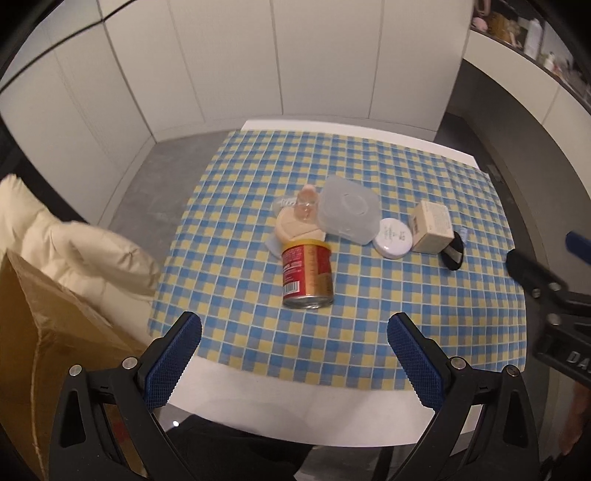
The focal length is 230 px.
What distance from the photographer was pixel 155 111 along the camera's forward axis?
1004 mm

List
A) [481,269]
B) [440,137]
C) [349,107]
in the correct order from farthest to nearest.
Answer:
[440,137]
[349,107]
[481,269]

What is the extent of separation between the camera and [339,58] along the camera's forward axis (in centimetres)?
75.1

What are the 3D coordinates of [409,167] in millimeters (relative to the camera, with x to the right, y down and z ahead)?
(211, -151, 359)

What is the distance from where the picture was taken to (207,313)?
0.852 ft

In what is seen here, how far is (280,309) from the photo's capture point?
26.0 cm

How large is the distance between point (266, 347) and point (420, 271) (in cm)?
21.8

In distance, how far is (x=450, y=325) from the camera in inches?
9.19

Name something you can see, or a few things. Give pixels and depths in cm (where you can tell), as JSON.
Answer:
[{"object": "checked tablecloth", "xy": [369, 318], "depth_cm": 24.8}, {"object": "open cardboard box", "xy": [41, 333]}, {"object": "translucent square container", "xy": [349, 215], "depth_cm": 26.8}, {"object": "beige round puff", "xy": [296, 228], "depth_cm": 26.2}, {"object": "beige carton", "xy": [432, 229], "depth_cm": 23.9}, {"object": "small clear bottle", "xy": [306, 205]}]

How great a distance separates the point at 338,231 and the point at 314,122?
0.971ft

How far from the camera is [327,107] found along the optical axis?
102.5 cm

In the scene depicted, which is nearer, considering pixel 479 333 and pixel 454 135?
pixel 479 333

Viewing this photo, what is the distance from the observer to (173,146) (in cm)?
117.3

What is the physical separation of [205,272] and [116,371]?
0.238m

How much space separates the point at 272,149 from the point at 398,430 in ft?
1.562

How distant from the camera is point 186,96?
0.946 m

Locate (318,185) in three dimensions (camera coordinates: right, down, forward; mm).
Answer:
(38, -100, 342)

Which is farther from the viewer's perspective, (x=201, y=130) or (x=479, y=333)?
(x=201, y=130)
